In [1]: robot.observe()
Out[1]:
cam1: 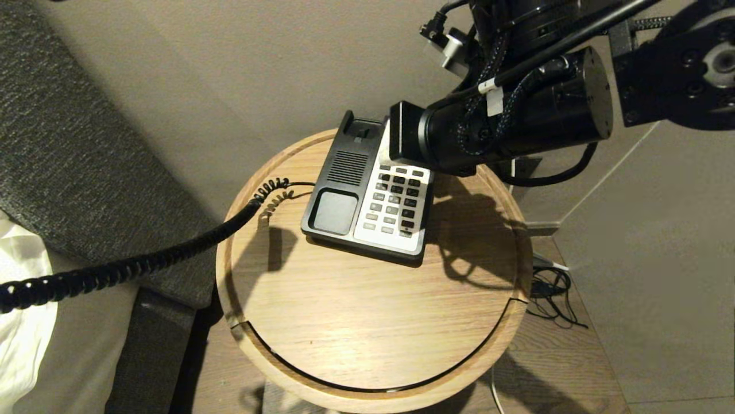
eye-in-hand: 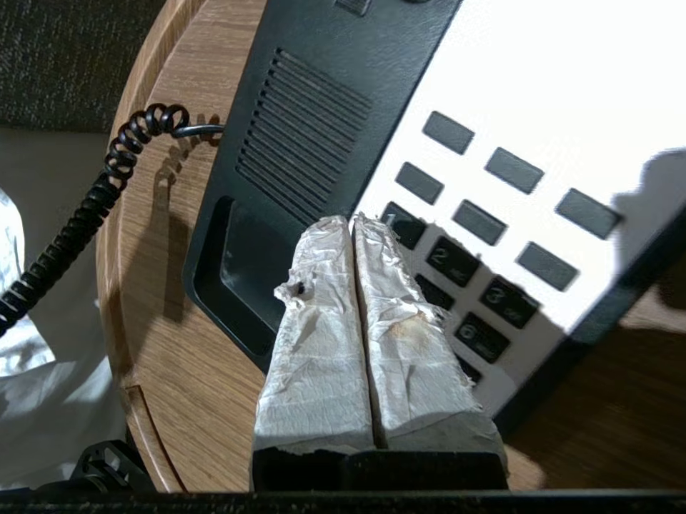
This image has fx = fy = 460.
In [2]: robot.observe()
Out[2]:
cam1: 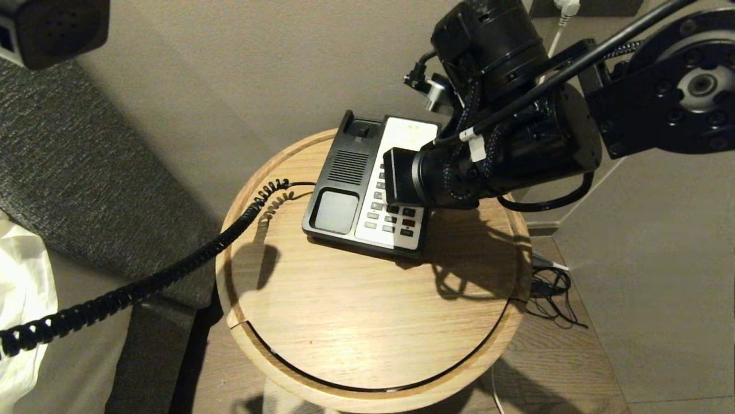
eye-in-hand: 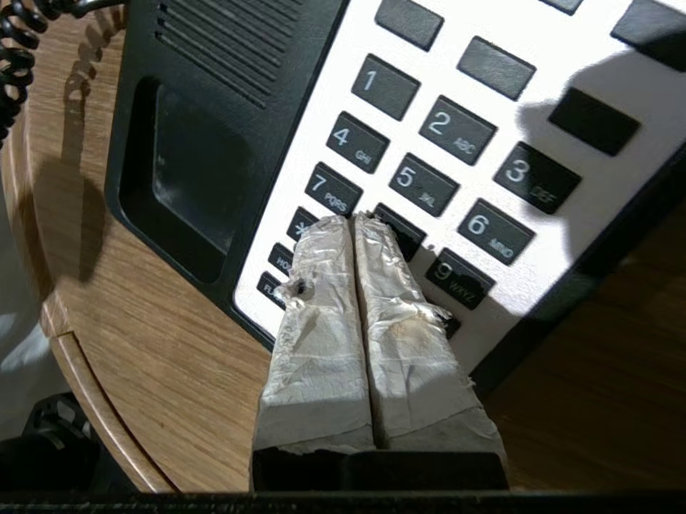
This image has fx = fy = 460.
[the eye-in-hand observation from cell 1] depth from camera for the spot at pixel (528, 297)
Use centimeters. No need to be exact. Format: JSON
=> {"answer_cm": 13}
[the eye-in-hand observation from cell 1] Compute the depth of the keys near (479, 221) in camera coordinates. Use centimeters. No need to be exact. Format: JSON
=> {"answer_cm": 14}
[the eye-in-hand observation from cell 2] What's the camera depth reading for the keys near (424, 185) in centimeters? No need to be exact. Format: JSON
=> {"answer_cm": 11}
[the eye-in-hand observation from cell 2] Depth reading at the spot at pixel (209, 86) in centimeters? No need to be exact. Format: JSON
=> {"answer_cm": 13}
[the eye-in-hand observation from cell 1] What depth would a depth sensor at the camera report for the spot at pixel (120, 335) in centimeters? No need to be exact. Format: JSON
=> {"answer_cm": 30}
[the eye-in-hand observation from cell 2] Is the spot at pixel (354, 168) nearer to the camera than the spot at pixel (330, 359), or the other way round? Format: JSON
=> {"answer": "spot at pixel (330, 359)"}
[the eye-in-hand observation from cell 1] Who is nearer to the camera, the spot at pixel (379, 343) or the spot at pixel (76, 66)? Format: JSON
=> {"answer": "spot at pixel (379, 343)"}
